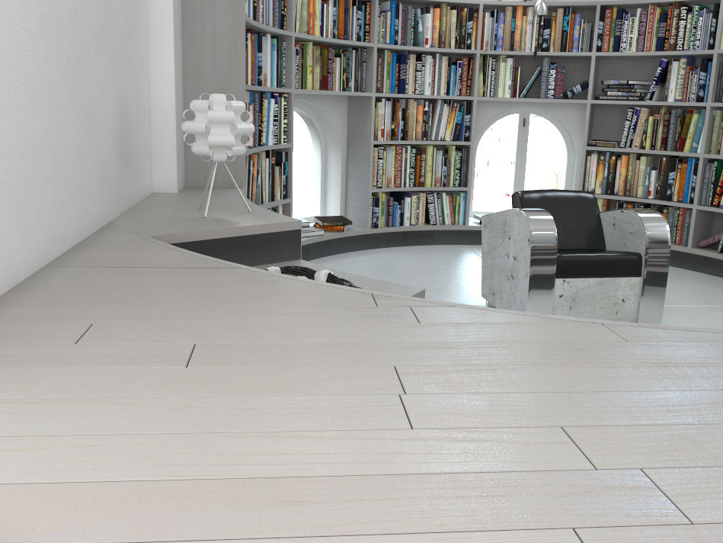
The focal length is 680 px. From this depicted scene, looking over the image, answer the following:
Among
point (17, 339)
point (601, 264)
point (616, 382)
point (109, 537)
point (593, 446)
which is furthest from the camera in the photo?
point (601, 264)

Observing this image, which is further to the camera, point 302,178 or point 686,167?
point 302,178

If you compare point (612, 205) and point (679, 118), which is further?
point (612, 205)

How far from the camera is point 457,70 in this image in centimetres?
564

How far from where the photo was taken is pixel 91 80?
96.0 inches

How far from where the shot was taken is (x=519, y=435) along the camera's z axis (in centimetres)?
107

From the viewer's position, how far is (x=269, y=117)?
4.43m

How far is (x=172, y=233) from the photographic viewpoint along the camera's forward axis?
8.33ft

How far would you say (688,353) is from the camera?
4.79ft

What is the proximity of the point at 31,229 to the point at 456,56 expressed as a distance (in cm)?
469

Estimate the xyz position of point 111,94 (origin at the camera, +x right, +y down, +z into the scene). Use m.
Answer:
(-1.02, -0.72, 2.72)

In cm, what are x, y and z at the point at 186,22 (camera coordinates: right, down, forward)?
(-97, -137, 366)

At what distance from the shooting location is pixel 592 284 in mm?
3657

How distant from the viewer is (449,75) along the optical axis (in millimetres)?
5674

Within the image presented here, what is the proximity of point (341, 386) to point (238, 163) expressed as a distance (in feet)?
9.35

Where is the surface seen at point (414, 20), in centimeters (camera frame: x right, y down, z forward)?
(43, -204, 542)

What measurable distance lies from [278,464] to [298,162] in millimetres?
26119

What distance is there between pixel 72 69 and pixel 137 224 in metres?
0.68

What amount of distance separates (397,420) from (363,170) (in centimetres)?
458

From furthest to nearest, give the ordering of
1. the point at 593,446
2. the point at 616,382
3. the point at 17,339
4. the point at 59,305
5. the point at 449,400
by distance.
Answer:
1. the point at 59,305
2. the point at 17,339
3. the point at 616,382
4. the point at 449,400
5. the point at 593,446

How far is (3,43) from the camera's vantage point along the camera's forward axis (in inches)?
65.9

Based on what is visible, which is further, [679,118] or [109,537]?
[679,118]

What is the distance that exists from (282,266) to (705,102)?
3861 mm
